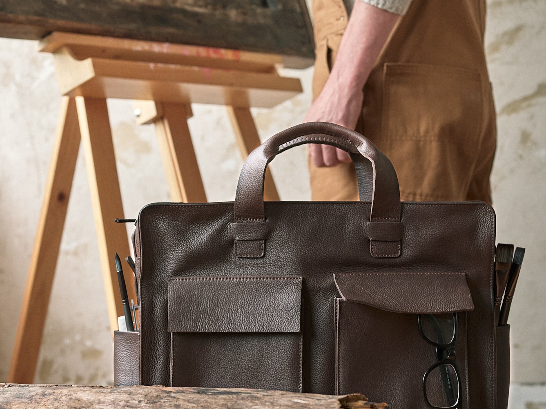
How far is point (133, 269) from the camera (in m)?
0.936
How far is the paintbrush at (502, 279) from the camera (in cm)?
94.1
